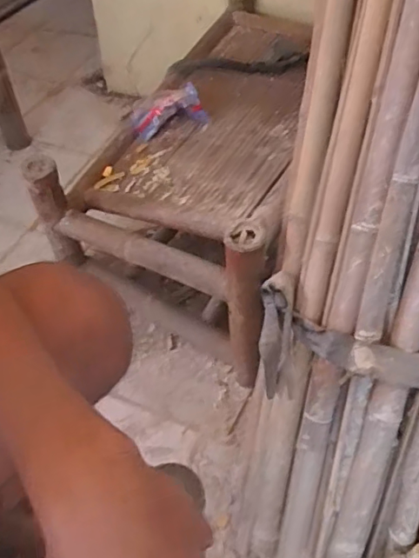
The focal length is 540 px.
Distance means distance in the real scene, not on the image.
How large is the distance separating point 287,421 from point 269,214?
0.30 metres

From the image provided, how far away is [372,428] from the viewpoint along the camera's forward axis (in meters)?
0.76

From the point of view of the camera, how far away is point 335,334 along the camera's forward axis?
2.378 feet

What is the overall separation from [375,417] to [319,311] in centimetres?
15.8

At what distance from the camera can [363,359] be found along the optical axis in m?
0.71

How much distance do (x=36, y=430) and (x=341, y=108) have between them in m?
0.59

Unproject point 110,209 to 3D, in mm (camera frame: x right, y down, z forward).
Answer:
(-188, -141, 1041)

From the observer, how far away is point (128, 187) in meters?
1.02

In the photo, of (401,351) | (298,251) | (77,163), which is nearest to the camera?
(401,351)

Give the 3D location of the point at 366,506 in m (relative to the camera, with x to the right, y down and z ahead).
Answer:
(0.218, 0.305, 0.782)

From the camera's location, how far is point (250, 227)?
801 mm

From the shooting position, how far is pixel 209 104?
107.9cm

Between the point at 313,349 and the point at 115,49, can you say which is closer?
the point at 313,349

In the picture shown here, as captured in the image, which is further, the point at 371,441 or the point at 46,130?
the point at 46,130

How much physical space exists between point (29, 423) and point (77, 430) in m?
0.03

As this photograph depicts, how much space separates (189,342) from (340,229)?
1.790 ft

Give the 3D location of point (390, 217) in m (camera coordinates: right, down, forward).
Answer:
(0.226, -0.079, 0.659)

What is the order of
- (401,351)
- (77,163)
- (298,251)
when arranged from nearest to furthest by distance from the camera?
(401,351)
(298,251)
(77,163)

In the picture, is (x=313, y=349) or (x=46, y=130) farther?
(x=46, y=130)

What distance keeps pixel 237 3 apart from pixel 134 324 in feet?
2.64

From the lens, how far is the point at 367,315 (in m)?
0.71

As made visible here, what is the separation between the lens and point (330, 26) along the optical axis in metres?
0.70

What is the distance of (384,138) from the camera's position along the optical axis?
25.17 inches
